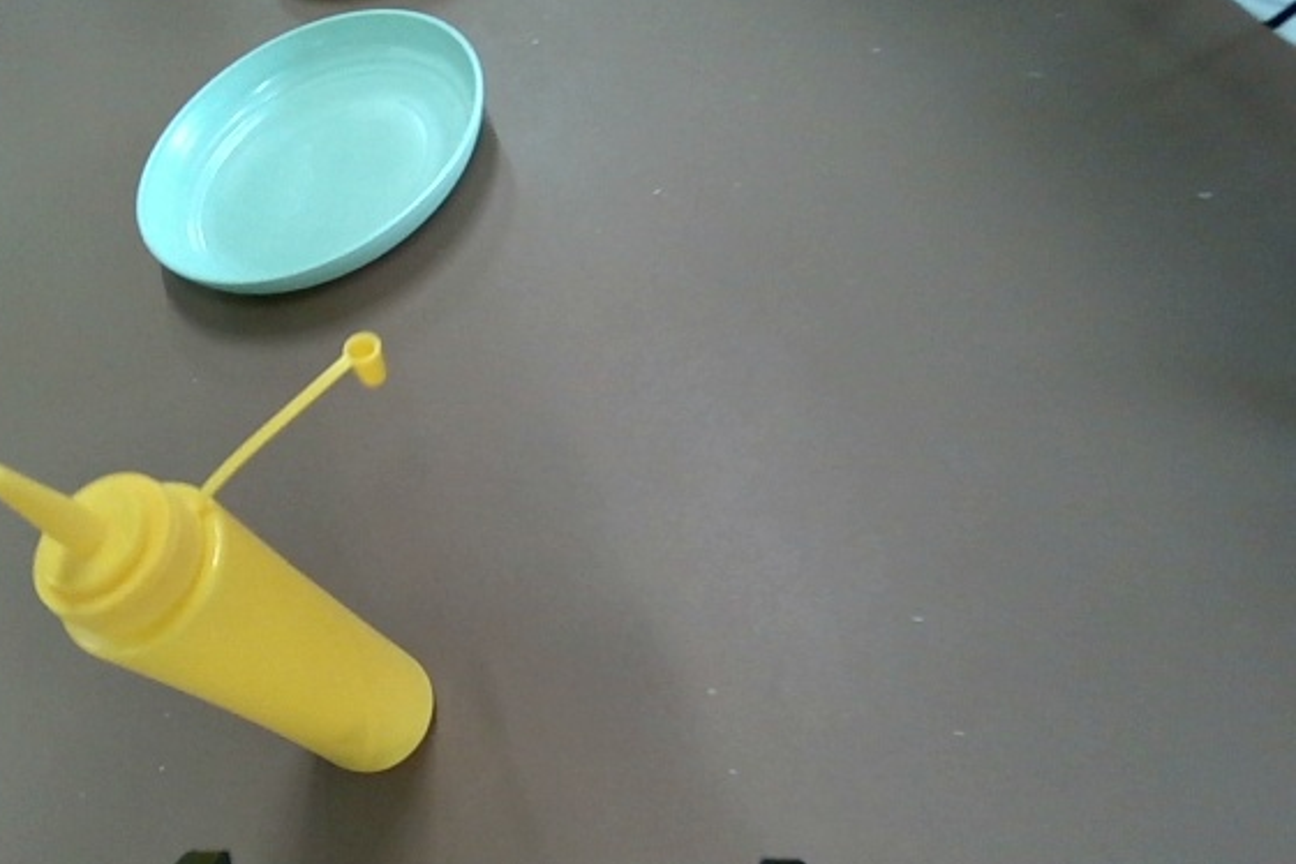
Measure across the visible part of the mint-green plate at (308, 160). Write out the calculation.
Physical size ≈ 19.6 cm
Edge pixels: (144, 239), (479, 72)
Size in pixels = sqrt((479 - 144)^2 + (239 - 72)^2) = 374 px
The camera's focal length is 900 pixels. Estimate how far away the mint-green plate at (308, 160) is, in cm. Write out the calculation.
Distance = focal length * physical size / size in pixels = 900 * 19.6 / 374 = 47.2 cm
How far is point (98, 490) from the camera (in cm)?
21.4
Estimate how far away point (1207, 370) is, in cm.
31.0
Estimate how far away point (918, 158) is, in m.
0.384
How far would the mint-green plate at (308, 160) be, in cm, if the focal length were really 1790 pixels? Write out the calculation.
Distance = focal length * physical size / size in pixels = 1790 * 19.6 / 374 = 93.8 cm
